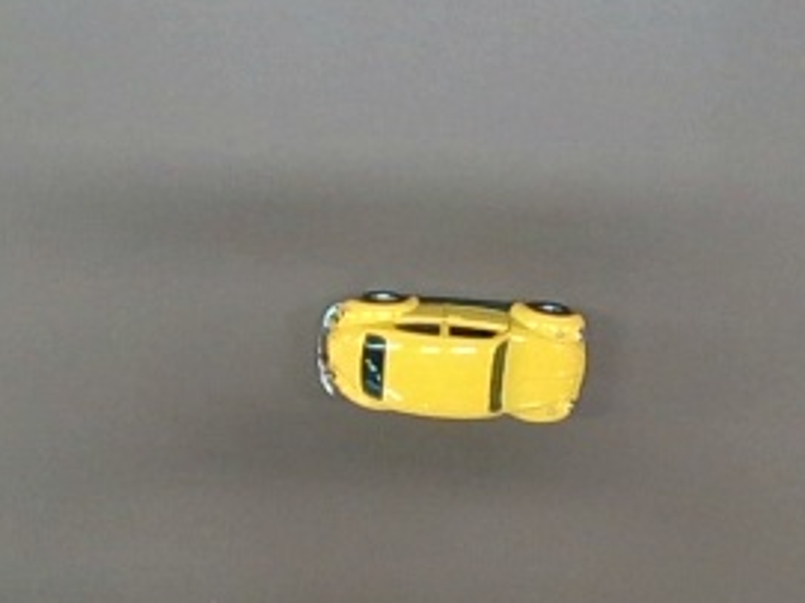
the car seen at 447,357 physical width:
4.8 cm
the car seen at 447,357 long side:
10.7 cm
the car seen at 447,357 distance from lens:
45.2 cm
